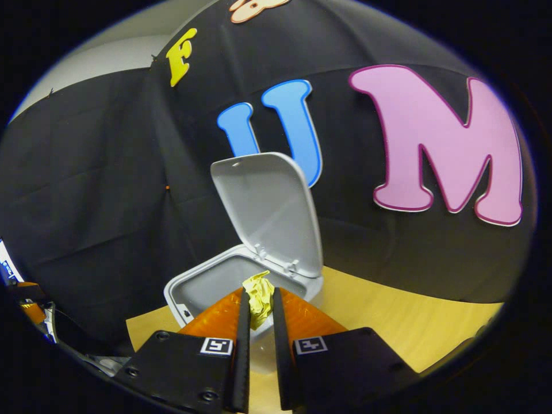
1. How far off is the garbage bin at pixel (206, 282) from whoever took this picture? (in millimetres) Tell me briefly.
Estimated at 257 mm.
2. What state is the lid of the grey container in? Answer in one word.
Open
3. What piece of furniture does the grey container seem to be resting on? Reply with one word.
Table
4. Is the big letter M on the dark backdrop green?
No, it's pink.
